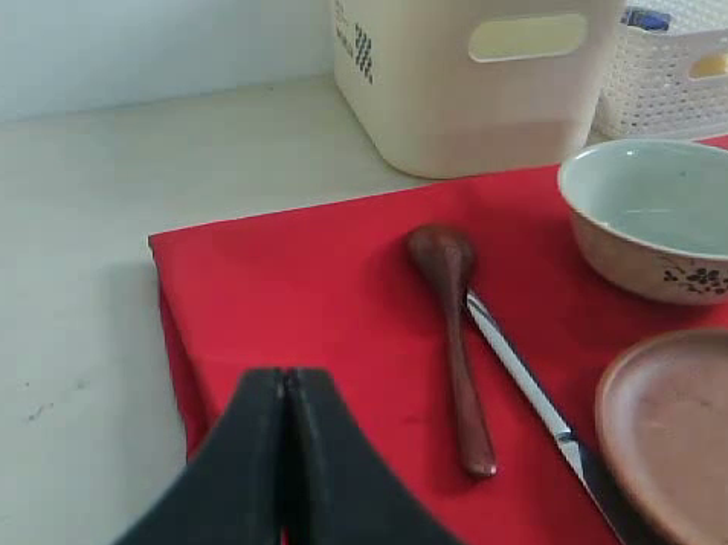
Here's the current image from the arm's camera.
> Is the target, the spoon, left or right of where the fingers are?
right
> Range to the spoon? Say it as you would aloud.
forty-two centimetres
> Looking down from my wrist, is the red cloth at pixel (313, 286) off to my left?
no
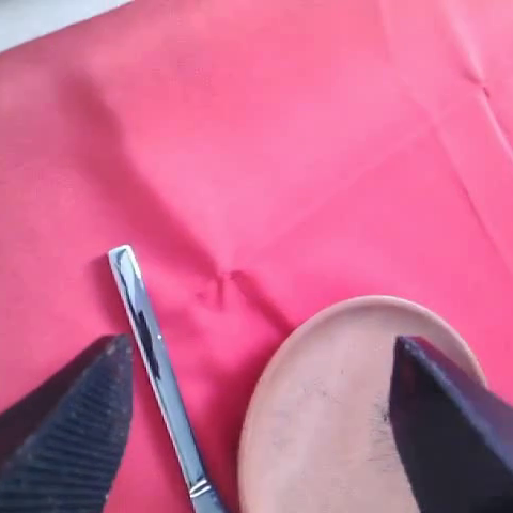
> Is the target, the silver knife, left or right of where the fingers are?
left
> Range to the silver knife? Say it as you would aloud.
twenty-three centimetres
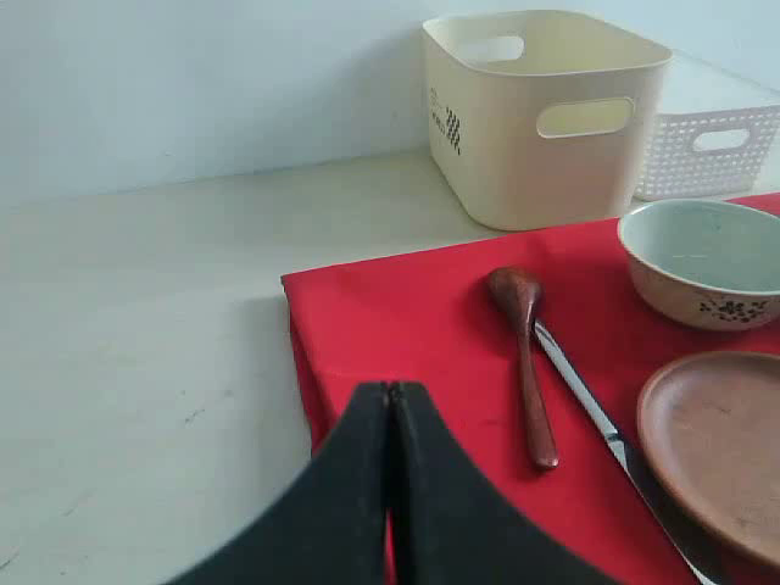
> Is the target, the silver knife, left or right of where the fingers are?
right
> Range to the white basket at pixel (542, 96)? Say it as you would aloud.
forty-five centimetres
